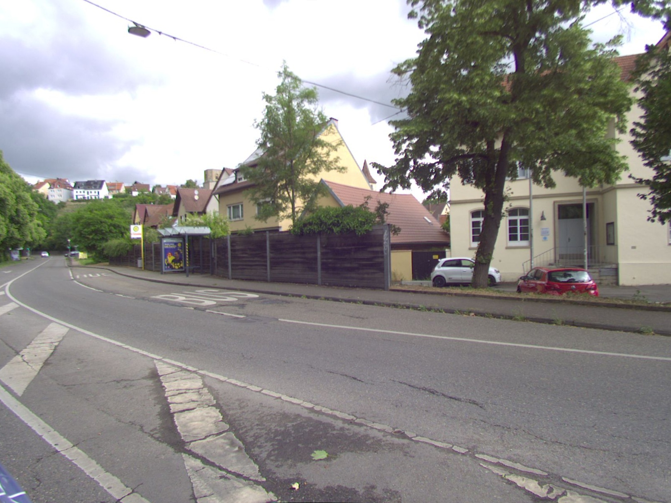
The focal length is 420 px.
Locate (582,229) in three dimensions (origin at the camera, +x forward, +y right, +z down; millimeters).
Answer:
(23803, 13588, -1194)

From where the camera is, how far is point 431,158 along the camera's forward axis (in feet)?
58.0

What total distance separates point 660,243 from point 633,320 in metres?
15.4

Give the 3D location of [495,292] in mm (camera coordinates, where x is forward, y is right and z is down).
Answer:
(11859, 4438, 1112)

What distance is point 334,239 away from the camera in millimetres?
14919

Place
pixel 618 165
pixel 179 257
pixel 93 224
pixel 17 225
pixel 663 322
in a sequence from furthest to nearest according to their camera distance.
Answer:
pixel 17 225 → pixel 93 224 → pixel 179 257 → pixel 618 165 → pixel 663 322

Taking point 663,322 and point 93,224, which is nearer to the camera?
point 663,322

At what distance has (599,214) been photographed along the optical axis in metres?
22.8

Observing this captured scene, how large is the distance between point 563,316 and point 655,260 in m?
15.5

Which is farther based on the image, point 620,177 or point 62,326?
point 620,177

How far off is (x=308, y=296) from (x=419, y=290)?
11.1ft

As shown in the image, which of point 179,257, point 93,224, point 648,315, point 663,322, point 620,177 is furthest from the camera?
point 93,224

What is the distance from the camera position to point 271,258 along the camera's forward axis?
1735 centimetres

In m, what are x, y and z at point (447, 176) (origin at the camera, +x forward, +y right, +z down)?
(16.43, 4.31, -2.84)

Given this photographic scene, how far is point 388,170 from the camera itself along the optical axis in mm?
15288

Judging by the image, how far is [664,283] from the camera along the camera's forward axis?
19741 millimetres

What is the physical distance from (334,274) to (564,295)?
23.2 ft

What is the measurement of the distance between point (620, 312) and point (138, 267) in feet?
114

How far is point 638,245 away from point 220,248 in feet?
65.5

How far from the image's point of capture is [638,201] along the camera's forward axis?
65.8 feet

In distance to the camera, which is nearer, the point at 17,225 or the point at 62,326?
the point at 62,326

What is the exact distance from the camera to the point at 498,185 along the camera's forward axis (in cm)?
1342

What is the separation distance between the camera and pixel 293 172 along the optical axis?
17.1 meters
